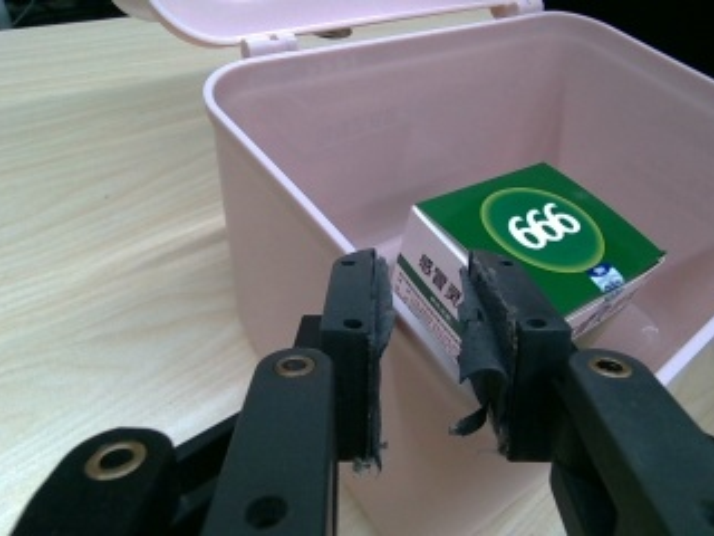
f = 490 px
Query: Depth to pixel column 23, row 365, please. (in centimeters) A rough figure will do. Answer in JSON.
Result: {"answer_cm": 22}
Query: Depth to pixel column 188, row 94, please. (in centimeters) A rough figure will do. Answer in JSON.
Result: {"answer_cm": 39}
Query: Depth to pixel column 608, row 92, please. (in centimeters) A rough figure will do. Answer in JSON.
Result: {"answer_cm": 25}
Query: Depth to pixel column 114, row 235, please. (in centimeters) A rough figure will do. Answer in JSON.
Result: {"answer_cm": 28}
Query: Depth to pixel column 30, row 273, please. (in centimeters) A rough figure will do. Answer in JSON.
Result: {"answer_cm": 25}
